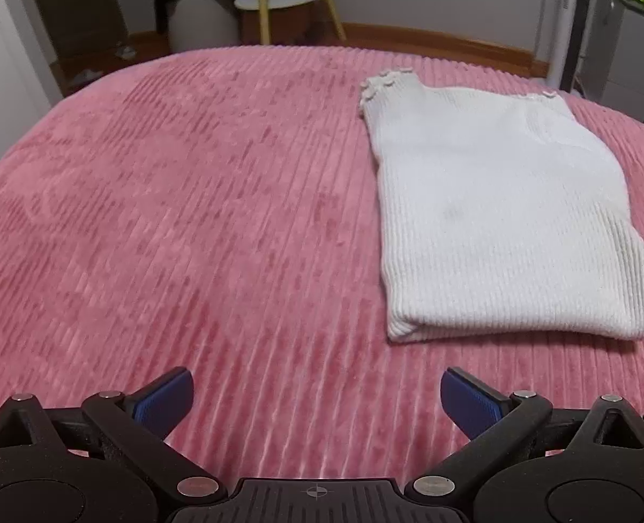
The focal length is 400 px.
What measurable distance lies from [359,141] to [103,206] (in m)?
0.261

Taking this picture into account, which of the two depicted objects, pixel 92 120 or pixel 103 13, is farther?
pixel 103 13

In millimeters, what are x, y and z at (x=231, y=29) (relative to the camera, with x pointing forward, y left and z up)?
(1571, 404, 1058)

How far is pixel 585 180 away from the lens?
259 millimetres

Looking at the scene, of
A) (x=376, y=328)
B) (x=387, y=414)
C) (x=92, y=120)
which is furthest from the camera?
(x=92, y=120)

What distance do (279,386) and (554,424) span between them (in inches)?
7.18

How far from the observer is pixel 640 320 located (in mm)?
194

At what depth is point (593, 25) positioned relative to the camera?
1.039 metres

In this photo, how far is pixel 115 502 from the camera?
0.167 ft

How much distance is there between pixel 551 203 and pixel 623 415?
21.4cm

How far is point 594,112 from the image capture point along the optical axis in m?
0.381

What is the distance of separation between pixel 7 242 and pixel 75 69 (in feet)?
8.765

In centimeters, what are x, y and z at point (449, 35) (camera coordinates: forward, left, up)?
(153.6, -57.7, 102.2)

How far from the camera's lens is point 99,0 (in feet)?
6.017

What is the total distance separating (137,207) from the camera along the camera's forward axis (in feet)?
1.148

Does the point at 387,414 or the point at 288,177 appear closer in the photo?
the point at 387,414

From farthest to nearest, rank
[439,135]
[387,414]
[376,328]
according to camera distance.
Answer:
[439,135] > [376,328] > [387,414]

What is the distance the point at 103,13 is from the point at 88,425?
2801 mm

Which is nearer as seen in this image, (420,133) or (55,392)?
(55,392)

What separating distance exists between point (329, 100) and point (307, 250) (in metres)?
0.212

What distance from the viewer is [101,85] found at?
0.531 metres

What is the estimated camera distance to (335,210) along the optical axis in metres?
0.318

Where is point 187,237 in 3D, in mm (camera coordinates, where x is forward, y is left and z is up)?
(319, 111, 20)
